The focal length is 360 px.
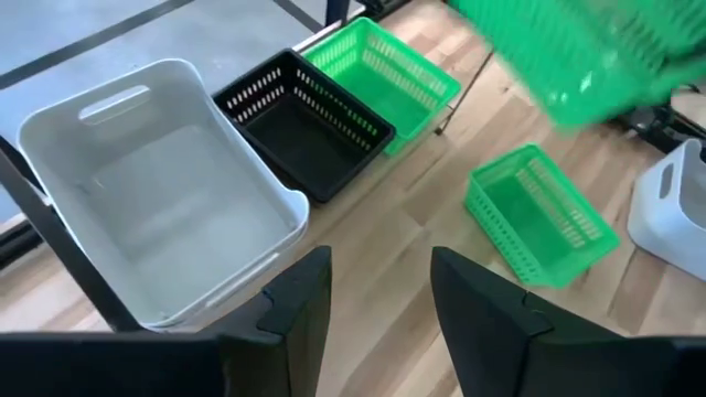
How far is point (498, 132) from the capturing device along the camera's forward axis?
0.52 m

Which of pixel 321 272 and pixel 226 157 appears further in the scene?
pixel 226 157

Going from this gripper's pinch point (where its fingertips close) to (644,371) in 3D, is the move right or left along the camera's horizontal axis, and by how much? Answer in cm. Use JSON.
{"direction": "right", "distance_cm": 2.2}

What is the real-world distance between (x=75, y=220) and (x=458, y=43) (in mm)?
576

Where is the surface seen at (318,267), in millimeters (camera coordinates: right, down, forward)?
(-9, 16, 88)

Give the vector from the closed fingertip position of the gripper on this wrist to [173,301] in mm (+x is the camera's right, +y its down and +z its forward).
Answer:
(-174, 71, 209)

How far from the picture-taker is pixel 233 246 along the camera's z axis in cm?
34.5

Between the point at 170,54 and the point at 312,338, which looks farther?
the point at 170,54

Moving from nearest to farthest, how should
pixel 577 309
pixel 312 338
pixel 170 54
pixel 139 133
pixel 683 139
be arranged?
pixel 312 338 < pixel 139 133 < pixel 577 309 < pixel 683 139 < pixel 170 54

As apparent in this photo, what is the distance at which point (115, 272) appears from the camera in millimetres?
287

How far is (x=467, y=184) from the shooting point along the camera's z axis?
0.47 metres

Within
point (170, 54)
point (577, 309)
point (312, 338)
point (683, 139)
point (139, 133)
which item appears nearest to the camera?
point (312, 338)

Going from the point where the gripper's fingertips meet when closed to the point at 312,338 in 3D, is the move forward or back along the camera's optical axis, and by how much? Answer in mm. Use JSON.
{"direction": "back", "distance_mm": 33}

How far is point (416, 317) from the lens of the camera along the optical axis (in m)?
0.38

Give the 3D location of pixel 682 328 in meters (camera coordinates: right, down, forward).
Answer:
(0.390, 0.151, 0.422)

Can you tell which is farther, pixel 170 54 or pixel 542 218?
pixel 170 54

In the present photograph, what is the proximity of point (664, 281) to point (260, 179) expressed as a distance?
1.668 ft

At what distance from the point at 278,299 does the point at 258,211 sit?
306 millimetres

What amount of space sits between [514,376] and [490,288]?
0.02 meters

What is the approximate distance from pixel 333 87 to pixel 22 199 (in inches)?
11.64

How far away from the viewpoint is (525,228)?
0.45m

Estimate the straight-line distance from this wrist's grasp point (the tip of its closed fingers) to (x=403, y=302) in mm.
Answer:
296

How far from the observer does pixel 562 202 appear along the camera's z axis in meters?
0.45

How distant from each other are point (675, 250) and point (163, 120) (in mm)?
614

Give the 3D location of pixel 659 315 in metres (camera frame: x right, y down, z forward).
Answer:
(0.365, 0.138, 0.424)

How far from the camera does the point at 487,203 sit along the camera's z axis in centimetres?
41.5

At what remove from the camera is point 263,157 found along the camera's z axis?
37.4 centimetres
